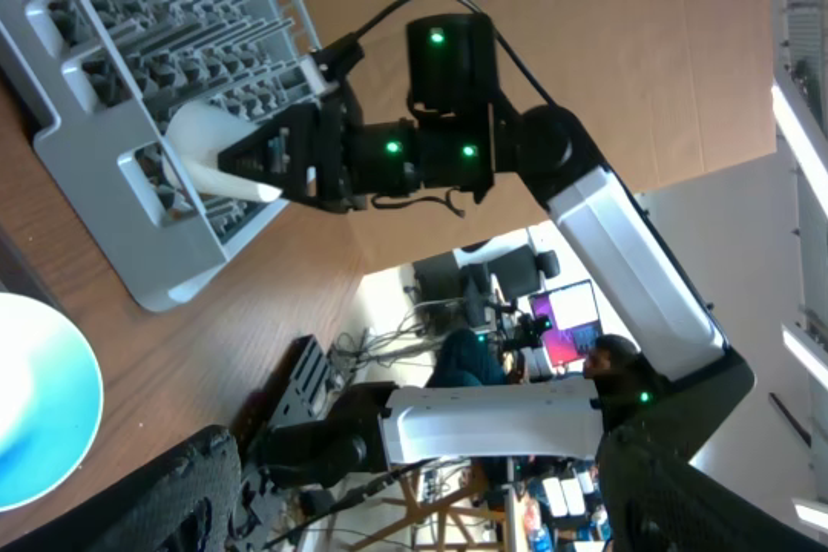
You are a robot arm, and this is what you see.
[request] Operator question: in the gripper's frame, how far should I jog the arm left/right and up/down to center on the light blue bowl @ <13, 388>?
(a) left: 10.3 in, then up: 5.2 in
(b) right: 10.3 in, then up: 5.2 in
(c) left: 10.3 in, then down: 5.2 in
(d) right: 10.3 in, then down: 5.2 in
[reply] (c)
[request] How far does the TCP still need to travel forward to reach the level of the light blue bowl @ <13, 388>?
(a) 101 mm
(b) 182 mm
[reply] (b)
